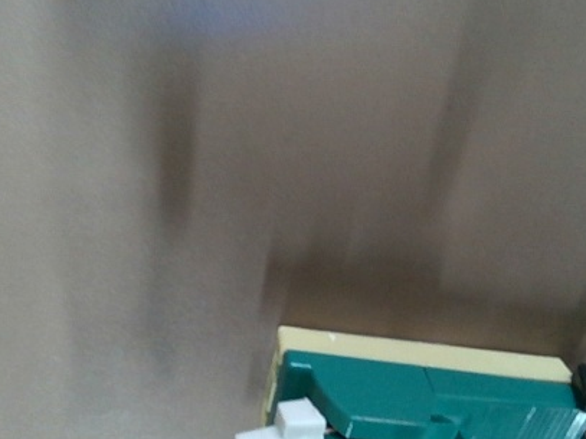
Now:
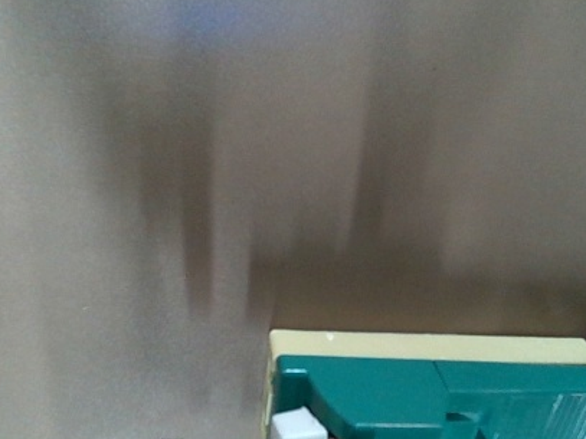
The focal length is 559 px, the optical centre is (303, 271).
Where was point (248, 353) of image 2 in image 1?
[257, 345]
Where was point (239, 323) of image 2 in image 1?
[252, 317]
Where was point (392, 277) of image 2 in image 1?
[393, 288]
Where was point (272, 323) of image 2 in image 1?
[282, 319]
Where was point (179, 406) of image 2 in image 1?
[188, 388]
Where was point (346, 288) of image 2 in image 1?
[351, 295]
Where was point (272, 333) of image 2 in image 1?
[281, 329]
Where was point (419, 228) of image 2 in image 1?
[422, 247]
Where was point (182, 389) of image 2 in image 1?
[193, 373]
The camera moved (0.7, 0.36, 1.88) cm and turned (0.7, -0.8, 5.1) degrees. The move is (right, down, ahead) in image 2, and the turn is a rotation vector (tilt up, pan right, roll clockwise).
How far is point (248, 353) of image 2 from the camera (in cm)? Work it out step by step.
In image 1: (257, 345)
Lens distortion: small
Without the rotation = (257, 345) rotated by (-0.7, 0.8, -5.1) degrees = (272, 355)
Shift in x = 272 - 248 = 24 px
Pixels from centre = 272 - 303 = -31 px
Depth = (focal length * move right - pixels from centre * move ahead) / shift = (559 * 0.7 - (-31) * 1.88) / 24 = (391.3 - (-58.28)) / 24 = 449.58 / 24 = 18.7 cm
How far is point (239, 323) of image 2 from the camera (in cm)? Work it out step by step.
In image 1: (252, 317)
Lens distortion: small
Without the rotation = (252, 317) rotated by (-0.7, 0.8, -5.1) degrees = (264, 328)
Shift in x = 264 - 239 = 25 px
Pixels from centre = 264 - 303 = -39 px
Depth = (focal length * move right - pixels from centre * move ahead) / shift = (559 * 0.7 - (-39) * 1.88) / 25 = (391.3 - (-73.32)) / 25 = 464.62 / 25 = 18.6 cm
